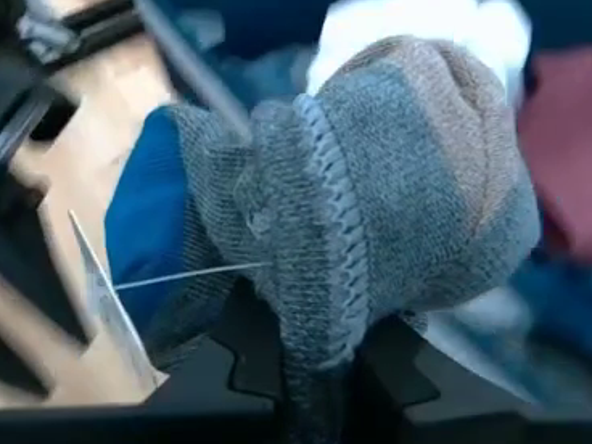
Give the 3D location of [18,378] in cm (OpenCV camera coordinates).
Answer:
(-12.4, 7.0, 22.4)

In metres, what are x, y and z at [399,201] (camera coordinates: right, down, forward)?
(0.015, -0.003, 0.079)

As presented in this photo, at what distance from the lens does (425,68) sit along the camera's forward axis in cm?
8.6

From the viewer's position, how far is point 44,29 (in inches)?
22.56

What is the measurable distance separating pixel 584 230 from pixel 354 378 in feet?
0.677

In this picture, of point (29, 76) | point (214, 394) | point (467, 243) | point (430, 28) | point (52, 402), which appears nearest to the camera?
point (214, 394)

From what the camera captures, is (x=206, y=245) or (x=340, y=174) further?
(x=206, y=245)

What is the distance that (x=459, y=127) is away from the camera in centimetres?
8.4

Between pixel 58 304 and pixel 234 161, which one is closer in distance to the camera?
pixel 234 161

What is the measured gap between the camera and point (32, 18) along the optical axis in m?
0.563

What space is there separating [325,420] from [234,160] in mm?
47

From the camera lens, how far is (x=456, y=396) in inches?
2.46

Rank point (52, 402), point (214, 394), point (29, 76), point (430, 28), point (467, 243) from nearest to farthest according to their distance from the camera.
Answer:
point (214, 394) → point (467, 243) → point (29, 76) → point (430, 28) → point (52, 402)

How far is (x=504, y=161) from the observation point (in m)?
0.087

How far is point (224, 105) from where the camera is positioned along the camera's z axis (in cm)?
26.1

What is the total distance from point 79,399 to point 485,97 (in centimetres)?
40.9

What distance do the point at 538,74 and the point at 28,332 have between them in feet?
1.399

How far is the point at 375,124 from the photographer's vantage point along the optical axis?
8.0 cm

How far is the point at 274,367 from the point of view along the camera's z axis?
6.7 cm

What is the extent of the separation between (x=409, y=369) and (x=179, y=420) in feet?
0.134

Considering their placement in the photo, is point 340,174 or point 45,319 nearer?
point 340,174

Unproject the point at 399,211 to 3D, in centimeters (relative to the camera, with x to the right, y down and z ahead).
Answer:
(1.5, -0.2, 7.9)
